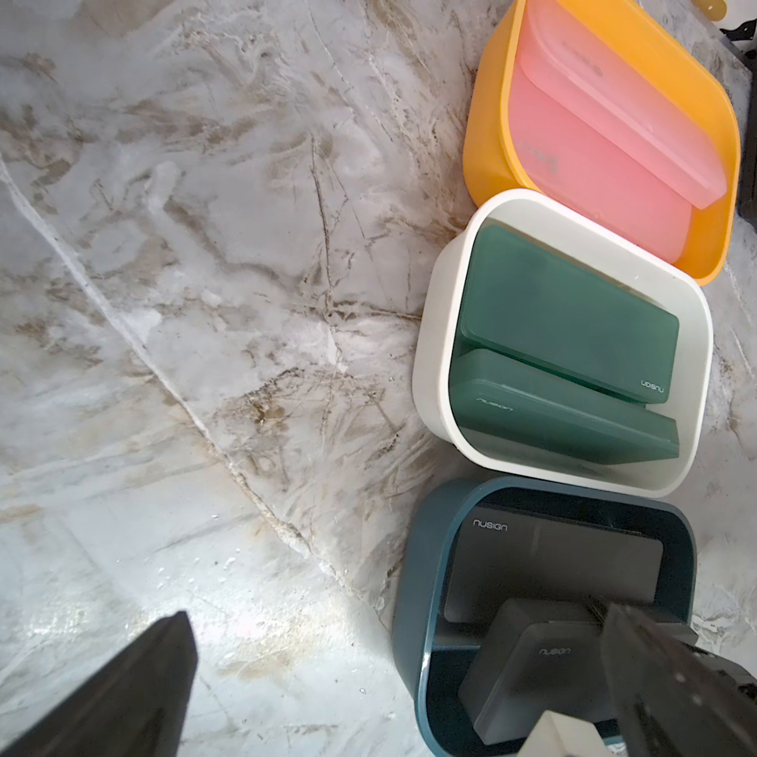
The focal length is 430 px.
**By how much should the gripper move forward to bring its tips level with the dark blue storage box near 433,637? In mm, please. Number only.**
92

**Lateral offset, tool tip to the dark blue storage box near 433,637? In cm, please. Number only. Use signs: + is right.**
1.9

